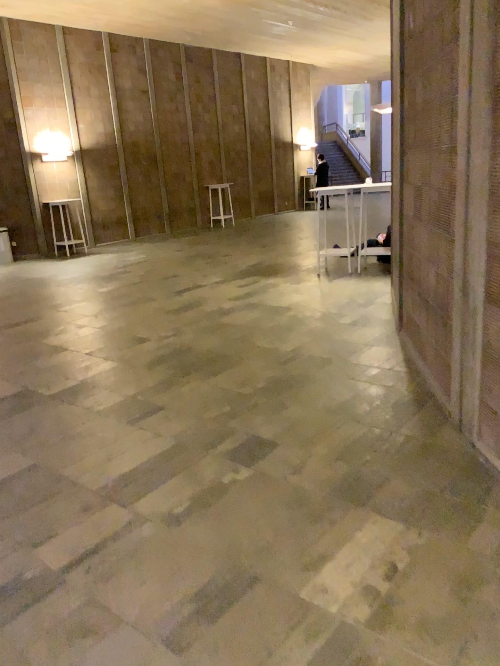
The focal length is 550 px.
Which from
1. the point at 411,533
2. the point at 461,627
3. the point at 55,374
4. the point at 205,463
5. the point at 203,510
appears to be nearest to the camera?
the point at 461,627

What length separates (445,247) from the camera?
328cm

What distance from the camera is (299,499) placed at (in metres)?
2.62

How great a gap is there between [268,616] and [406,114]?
3093mm

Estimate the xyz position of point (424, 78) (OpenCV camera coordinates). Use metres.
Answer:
(1.07, -1.51, 3.38)

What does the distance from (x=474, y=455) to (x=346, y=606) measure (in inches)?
49.3

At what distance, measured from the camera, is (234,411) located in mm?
3641

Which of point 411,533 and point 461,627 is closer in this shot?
point 461,627

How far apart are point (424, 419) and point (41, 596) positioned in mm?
2262

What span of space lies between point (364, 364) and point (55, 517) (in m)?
2.51

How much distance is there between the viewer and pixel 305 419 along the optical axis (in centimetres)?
345

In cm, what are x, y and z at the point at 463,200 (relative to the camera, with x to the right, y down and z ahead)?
(106, -62, 275)

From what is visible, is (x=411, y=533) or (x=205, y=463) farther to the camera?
(x=205, y=463)

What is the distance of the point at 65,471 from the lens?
3041 millimetres

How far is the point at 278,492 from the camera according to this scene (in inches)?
106

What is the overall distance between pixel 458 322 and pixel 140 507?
6.19 feet

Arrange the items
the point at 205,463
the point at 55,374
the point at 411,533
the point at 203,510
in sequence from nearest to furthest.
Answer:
the point at 411,533, the point at 203,510, the point at 205,463, the point at 55,374

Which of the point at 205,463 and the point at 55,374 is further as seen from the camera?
the point at 55,374

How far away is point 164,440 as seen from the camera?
3.31 meters

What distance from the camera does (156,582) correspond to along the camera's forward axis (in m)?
2.15

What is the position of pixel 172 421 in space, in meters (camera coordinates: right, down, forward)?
(-0.49, 0.61, 3.55)

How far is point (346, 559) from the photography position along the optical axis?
2.20 metres

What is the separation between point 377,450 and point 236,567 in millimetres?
1127
